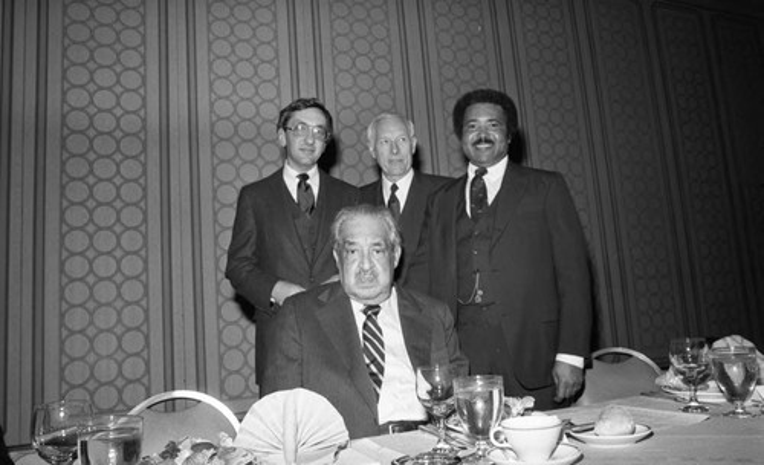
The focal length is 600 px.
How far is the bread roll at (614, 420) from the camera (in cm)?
123.3
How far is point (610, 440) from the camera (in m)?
1.205
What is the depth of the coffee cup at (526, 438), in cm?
106.0
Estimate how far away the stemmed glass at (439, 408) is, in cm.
126.0
